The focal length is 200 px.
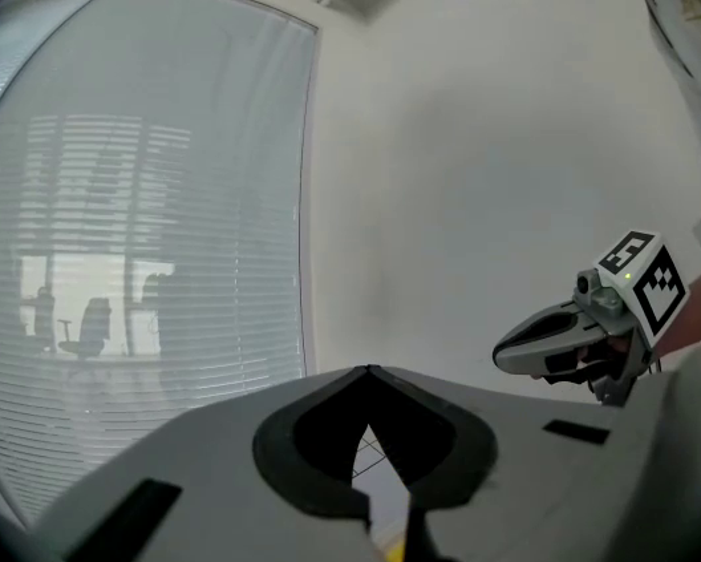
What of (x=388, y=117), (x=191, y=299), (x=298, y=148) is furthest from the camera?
(x=388, y=117)

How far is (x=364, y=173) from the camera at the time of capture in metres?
0.644

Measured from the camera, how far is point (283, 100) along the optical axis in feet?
1.556

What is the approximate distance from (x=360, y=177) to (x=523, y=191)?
0.490m

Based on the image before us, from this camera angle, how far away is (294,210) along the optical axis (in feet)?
1.634

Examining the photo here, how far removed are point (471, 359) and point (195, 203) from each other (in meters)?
0.739

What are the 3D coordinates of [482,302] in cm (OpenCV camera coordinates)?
(31.3, 5.3, 42.0)

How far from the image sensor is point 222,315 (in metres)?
0.391

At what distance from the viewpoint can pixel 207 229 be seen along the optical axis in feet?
1.236

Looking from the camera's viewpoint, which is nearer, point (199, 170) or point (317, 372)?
point (199, 170)

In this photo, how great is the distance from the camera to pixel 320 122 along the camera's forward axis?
55.0 cm

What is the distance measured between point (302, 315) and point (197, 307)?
0.241 m

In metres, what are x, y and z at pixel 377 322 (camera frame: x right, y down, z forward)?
(0.087, 0.133, 0.631)

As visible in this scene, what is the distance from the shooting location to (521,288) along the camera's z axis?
34.9 cm

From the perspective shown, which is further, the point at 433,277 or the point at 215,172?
the point at 433,277

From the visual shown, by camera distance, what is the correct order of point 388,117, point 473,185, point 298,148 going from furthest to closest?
point 388,117, point 298,148, point 473,185

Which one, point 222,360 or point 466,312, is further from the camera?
point 466,312

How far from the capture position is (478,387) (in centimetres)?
41.4

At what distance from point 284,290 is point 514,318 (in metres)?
0.536

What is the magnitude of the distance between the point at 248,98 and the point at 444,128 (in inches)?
22.80

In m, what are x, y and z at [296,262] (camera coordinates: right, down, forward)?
(-0.137, -0.047, 0.498)

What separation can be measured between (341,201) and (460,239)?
35.8cm

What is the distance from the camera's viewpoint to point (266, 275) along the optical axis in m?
0.452
